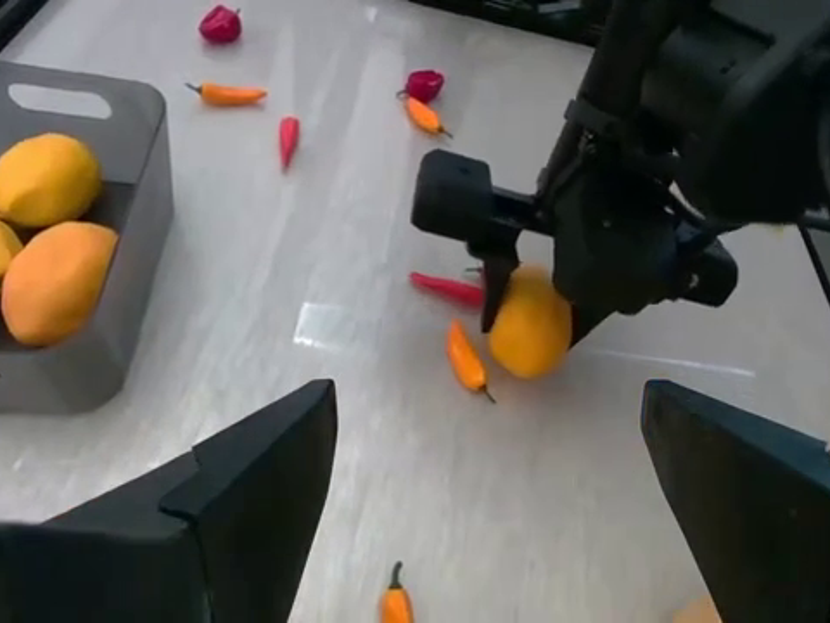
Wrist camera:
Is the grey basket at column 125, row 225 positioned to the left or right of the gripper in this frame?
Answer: left
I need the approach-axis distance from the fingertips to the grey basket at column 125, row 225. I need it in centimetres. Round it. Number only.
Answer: 19
